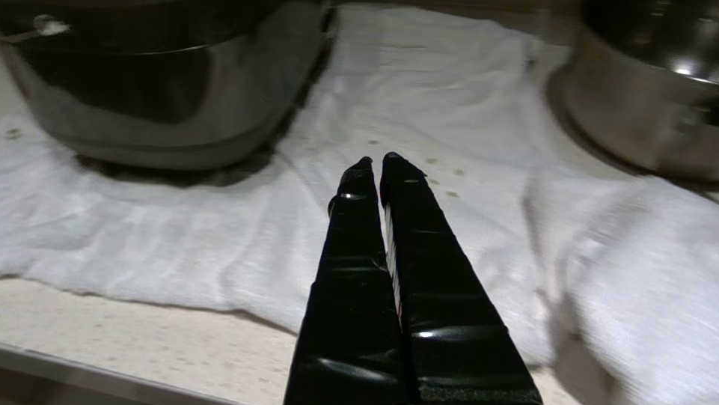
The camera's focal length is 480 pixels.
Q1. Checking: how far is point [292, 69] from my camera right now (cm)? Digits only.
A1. 45.5

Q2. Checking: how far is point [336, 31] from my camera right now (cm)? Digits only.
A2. 64.7

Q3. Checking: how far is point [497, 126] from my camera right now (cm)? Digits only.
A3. 52.0

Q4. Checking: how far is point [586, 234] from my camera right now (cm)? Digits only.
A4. 36.5

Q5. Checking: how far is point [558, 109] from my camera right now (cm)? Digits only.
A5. 54.8

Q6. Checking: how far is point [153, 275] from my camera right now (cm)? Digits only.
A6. 37.6

